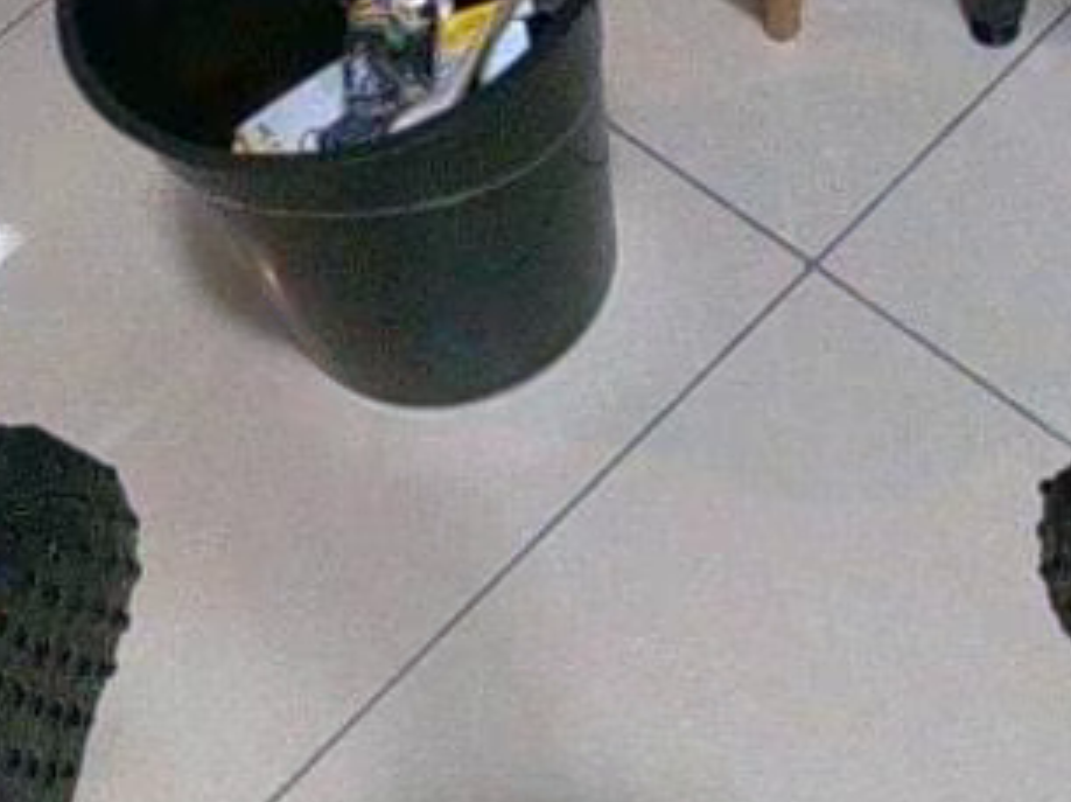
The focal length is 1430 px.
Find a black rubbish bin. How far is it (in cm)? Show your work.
Position in the image: (435, 260)
Edge pixels: (79, 80), (600, 75)
Size in pixels = √((600 − 79)² + (80 − 75)²) = 521 px
True size ≈ 22.8 cm
Distance from the camera = focal length × true size / size in pixels = 1430 × 22.8 / 521 = 62.6 cm
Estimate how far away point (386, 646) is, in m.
0.746
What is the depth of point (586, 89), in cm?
64.7
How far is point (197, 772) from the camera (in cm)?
73.2
